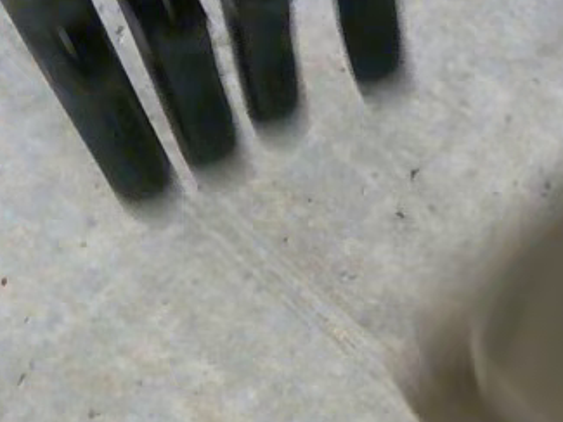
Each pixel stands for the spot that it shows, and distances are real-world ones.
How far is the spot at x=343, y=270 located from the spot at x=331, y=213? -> 1.8 inches
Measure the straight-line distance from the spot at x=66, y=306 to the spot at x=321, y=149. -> 8.7 inches
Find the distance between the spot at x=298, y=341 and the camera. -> 19.1 inches
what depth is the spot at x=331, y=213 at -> 20.7 inches
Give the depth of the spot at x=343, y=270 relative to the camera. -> 20.1 inches
